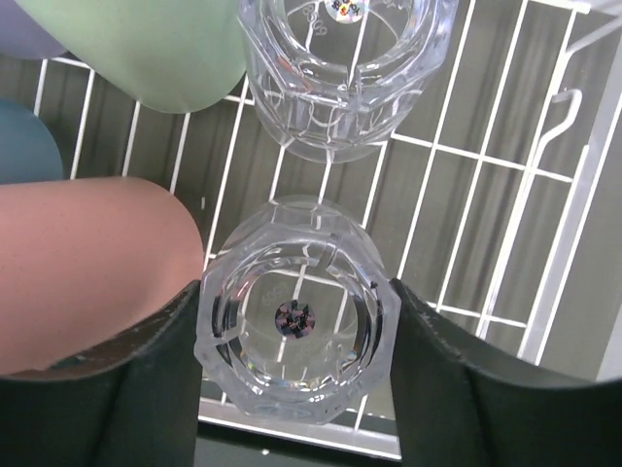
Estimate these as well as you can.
How far from the surface at [254, 125] is the surface at [243, 195]?
Answer:
Approximately 0.045 metres.
How far from the surface at [321, 379] is the surface at [454, 136]?
Answer:
Approximately 0.187 metres.
How far from the surface at [394, 332] is the surface at [592, 54]?
Answer:
Approximately 0.243 metres.
in the picture how much farther away the surface at [592, 54] is than the surface at [321, 379]
Answer:
Approximately 0.119 metres.
